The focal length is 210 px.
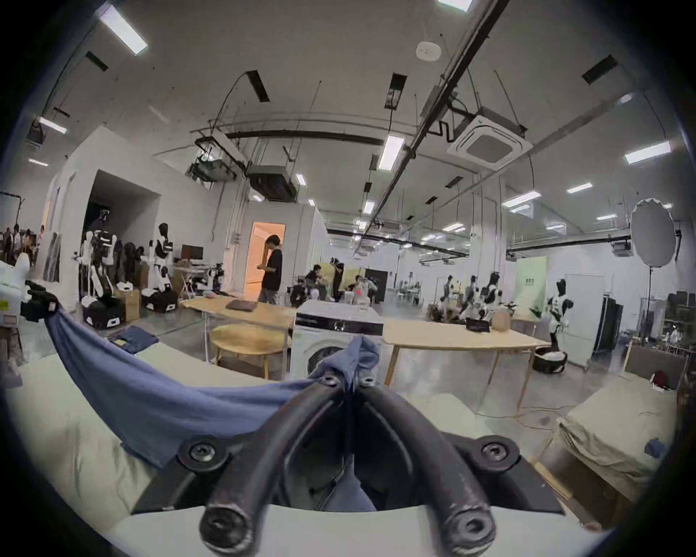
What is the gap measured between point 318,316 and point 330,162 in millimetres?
7240

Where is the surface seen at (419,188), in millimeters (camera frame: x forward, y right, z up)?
(7742, 2961, 3746)

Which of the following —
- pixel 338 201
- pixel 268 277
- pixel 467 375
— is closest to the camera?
pixel 467 375

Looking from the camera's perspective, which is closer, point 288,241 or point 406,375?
point 406,375

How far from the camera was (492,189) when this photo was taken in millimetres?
5277

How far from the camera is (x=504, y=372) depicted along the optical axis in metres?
2.303

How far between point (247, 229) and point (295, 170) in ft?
11.476

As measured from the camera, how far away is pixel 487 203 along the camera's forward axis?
5.364 meters

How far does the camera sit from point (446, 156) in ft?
17.087

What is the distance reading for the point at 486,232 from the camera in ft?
17.719

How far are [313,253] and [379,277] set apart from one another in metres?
2.548

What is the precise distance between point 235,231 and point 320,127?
3.925 m

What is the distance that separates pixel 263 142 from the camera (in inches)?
208.90

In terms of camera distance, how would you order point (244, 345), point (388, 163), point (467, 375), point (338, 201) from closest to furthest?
point (244, 345)
point (467, 375)
point (388, 163)
point (338, 201)

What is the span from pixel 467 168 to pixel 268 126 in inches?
249.21

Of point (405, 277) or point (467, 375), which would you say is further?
point (405, 277)

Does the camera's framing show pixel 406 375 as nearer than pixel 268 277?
Yes

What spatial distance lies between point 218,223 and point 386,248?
6043 millimetres

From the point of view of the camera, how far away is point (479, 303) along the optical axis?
404.9 centimetres

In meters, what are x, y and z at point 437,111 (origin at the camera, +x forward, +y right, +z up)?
(2.172, 1.308, 2.436)

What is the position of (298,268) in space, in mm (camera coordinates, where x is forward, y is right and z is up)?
(6123, -1499, 313)

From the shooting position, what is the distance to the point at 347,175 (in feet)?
25.268

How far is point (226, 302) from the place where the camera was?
1.553 metres
